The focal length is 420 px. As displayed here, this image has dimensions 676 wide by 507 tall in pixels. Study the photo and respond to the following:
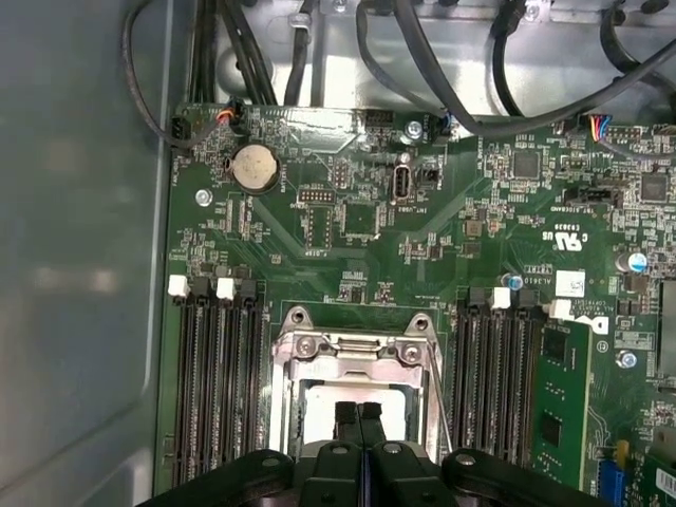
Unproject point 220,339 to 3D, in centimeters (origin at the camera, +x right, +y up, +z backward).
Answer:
(-5.2, -3.7, -18.8)

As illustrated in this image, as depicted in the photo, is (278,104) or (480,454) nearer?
(480,454)

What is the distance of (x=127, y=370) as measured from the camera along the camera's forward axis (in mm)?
169

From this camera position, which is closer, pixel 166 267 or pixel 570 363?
pixel 570 363

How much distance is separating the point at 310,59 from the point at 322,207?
78 mm

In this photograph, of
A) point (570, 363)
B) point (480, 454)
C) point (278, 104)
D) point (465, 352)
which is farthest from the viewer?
point (278, 104)

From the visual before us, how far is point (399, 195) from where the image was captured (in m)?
0.179

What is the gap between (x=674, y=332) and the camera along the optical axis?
0.593 feet

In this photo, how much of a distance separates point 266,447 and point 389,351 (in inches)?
2.80

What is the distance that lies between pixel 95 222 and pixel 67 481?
0.085 m

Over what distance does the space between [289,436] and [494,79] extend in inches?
7.51

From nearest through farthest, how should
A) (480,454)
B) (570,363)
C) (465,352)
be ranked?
(480,454) → (570,363) → (465,352)

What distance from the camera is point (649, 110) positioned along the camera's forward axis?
19.9cm

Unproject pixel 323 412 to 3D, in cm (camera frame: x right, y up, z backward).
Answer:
(-0.5, -6.7, -18.1)

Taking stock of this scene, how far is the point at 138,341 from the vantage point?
17.7 cm

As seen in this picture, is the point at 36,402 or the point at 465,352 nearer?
the point at 36,402

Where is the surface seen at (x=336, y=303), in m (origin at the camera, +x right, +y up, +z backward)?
(0.000, -0.021, -0.190)

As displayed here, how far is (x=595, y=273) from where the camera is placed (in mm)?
187

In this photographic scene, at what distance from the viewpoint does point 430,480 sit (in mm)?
94

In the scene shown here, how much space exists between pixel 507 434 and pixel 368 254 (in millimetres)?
101

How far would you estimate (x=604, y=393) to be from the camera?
0.186 m

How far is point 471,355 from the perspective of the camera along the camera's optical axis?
186 millimetres
